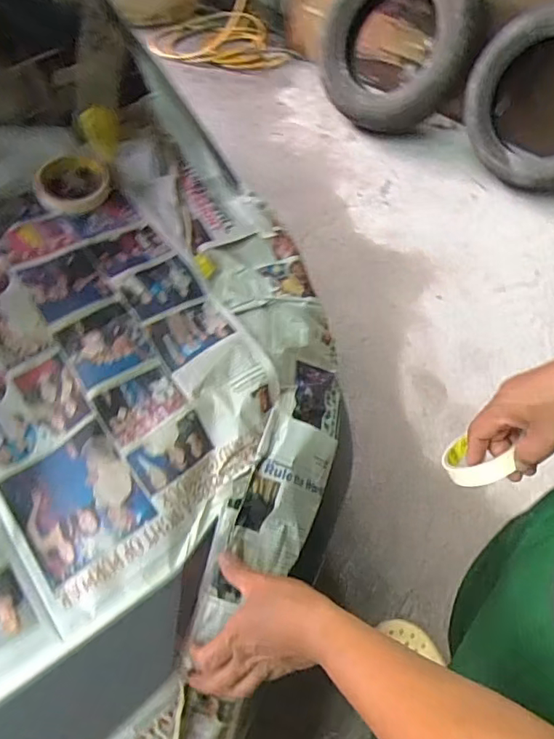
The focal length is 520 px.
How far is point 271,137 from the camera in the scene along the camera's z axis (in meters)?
2.310

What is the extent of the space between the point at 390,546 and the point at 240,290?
2.936 ft

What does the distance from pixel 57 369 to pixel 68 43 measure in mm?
497

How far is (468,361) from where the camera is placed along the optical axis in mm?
1632

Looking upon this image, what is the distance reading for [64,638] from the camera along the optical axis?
470mm

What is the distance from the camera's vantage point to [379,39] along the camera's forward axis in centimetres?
238.3

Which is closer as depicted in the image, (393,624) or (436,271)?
(393,624)

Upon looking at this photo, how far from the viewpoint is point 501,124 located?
2.008 meters

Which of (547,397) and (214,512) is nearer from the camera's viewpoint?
(547,397)

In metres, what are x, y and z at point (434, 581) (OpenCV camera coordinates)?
(0.377, 0.508, 1.254)

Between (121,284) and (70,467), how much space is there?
0.215m

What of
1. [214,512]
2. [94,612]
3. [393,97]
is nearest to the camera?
[94,612]

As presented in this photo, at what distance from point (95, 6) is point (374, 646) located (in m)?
0.854

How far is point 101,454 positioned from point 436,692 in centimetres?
35.5

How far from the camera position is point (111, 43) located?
0.756 m

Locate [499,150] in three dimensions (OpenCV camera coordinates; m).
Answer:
(0.854, -0.840, 2.004)

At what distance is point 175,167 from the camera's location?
72.5cm

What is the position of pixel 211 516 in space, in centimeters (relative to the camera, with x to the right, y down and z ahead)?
(-6.9, 15.3, 54.5)

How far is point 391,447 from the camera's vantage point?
138.4cm

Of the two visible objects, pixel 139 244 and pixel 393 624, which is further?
pixel 393 624

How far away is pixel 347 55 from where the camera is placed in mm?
2490

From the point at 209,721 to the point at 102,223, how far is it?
1.897 ft

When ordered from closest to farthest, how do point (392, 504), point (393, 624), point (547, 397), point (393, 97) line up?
point (547, 397)
point (393, 624)
point (392, 504)
point (393, 97)
